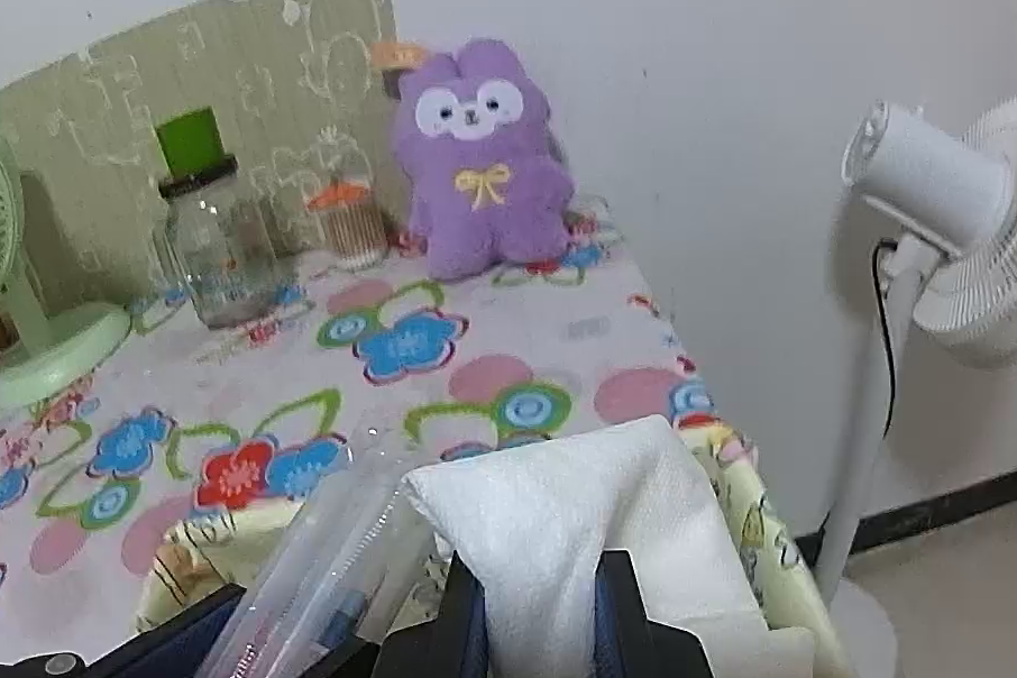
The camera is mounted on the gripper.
Given a 63 mm finger opening, is the purple plush toy narrow enough? Write 1 for yes and 0 for no.
Answer:
0
If the white floor fan were picked up and set down at the purple plush toy, which way would it have moved across the image: left or right?
Answer:
left
Which direction, right or left, gets the white cloth located at (528, 519) over to the white floor fan?
Answer:
right
Looking at the picture, is the white cloth located at (528, 519) down or up from the white floor fan? Just say which.
Answer:
down
In comparison to the white floor fan, how is the white cloth located at (528, 519) placed relative to the camera: farther or closer?
Answer:
closer
Camera-relative depth: does the white cloth located at (528, 519) move closer or farther to get to the purple plush toy?
Answer:
farther
